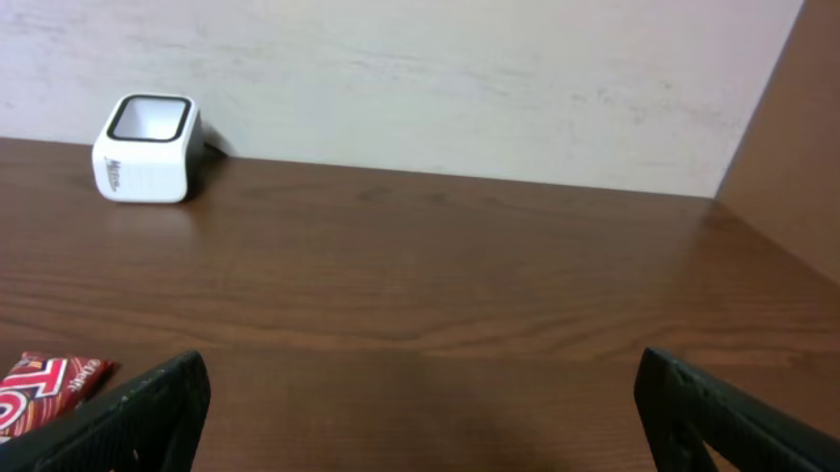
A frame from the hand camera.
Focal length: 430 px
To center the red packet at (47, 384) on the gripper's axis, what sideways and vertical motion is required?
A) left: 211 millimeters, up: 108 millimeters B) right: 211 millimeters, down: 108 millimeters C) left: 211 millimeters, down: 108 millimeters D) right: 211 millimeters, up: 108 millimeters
C)

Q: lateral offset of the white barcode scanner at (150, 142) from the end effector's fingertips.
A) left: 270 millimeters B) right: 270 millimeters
A)

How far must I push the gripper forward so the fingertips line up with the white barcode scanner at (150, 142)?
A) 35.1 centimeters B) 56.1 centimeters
A)

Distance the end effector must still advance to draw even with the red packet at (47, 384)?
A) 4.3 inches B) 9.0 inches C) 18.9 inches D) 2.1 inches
A)

